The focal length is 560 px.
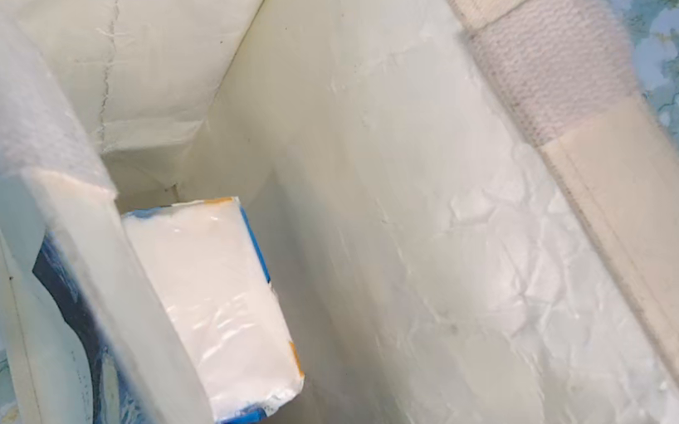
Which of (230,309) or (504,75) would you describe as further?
(230,309)

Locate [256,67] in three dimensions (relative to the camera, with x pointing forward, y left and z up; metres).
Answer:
(0.257, 0.039, 0.064)

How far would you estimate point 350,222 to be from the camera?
23.7cm

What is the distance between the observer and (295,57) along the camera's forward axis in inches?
9.35

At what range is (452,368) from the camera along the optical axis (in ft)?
0.727

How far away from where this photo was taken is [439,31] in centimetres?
19.1

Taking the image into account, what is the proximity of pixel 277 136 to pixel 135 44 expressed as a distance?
0.076m

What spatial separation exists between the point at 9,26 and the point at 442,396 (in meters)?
0.194

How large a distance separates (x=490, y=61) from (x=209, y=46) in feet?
0.426

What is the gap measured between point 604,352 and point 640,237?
0.105 feet

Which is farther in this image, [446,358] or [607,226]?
[446,358]

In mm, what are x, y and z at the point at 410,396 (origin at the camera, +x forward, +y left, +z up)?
(240, -24, -67)

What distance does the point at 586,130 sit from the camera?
0.181 metres

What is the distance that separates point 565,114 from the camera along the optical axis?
181 millimetres

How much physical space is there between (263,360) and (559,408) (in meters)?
0.113

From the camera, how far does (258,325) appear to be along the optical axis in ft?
0.834

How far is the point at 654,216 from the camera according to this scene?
0.180 m

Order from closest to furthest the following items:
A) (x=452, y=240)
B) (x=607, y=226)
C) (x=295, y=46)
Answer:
(x=607, y=226)
(x=452, y=240)
(x=295, y=46)

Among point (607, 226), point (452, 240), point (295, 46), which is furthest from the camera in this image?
point (295, 46)

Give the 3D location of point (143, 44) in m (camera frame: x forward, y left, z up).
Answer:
(0.236, 0.088, 0.071)

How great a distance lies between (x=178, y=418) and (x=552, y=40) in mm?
149

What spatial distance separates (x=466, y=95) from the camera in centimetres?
19.1

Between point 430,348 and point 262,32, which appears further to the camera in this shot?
point 262,32
